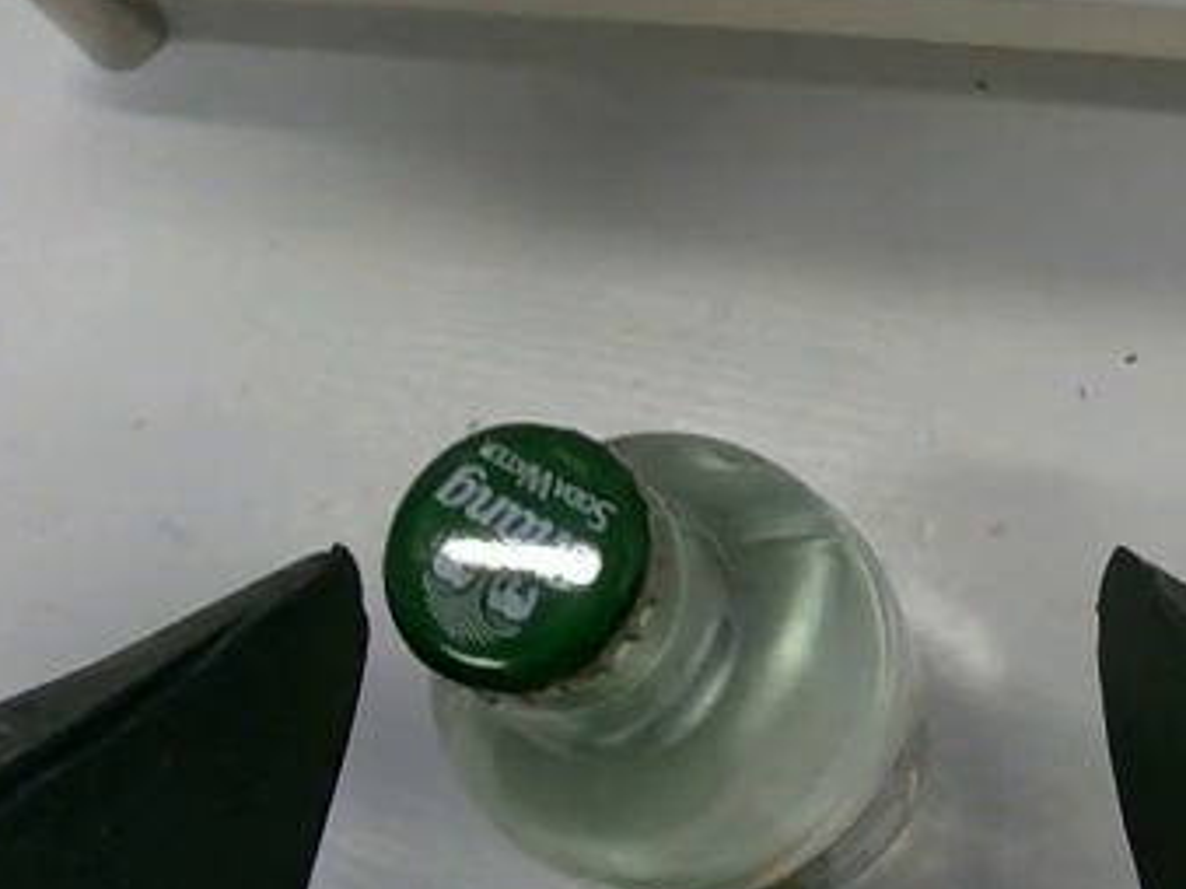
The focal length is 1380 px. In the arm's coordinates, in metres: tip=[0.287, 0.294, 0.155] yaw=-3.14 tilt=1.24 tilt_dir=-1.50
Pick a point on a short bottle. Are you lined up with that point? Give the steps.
Short bottle: pixel (655, 631)
Spot straight below the gripper: (724, 593)
Error right in the image: about -0.005 m
Error up in the image: about -0.006 m
Image right, in the arm's axes = (cos(yaw), sin(yaw)) = (cos(-3.14), sin(-3.14)) = (-1.000, -0.002)
Image up, in the arm's axes = (-sin(yaw), cos(yaw)) = (0.002, -1.000)
Move = error right * image right + error up * image up = -0.005 * (-1.000, -0.002) + (-0.006) * (0.002, -1.000) = (0.005, 0.006) m
Goal = tip + move = (0.287, 0.294) + (0.005, 0.006) = (0.292, 0.300) m
Length of the move = sqrt(0.005^2 + 0.006^2) = 0.008 m
Lined up (within 0.02 m)? 0.008 < 0.02, so yes
